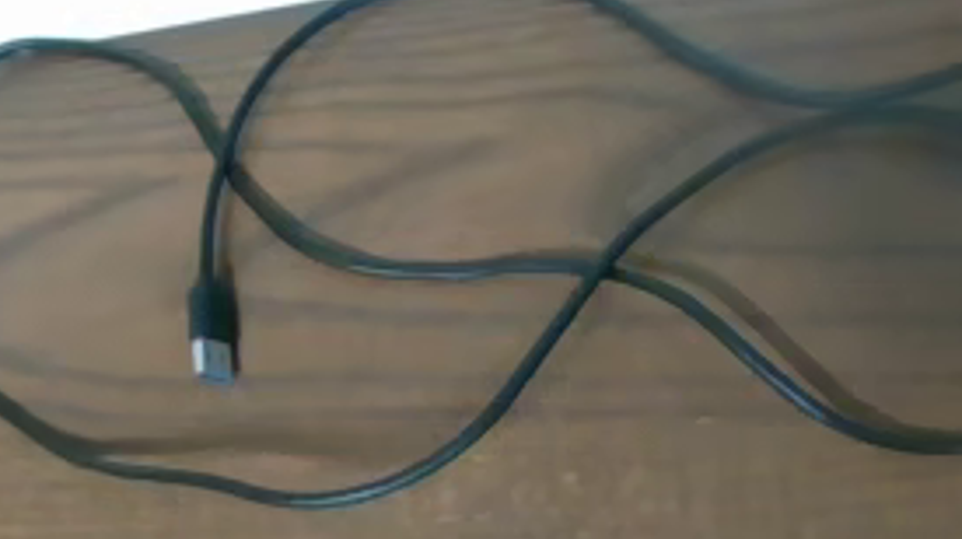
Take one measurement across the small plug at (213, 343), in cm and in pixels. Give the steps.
Actual size ~ 3.4 cm
Opposite edges: (213, 281), (213, 383)
Apparent size = 383 - 281 = 102 px
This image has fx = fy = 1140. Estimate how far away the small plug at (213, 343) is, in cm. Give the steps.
Distance = focal length * actual size / apparent size = 1140 * 3.4 / 102 = 38.0 cm
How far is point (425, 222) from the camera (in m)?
0.364
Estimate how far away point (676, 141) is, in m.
0.345
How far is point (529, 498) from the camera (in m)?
0.328
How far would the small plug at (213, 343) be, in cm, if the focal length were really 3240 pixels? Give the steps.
Distance = focal length * actual size / apparent size = 3240 * 3.4 / 102 = 108.0 cm
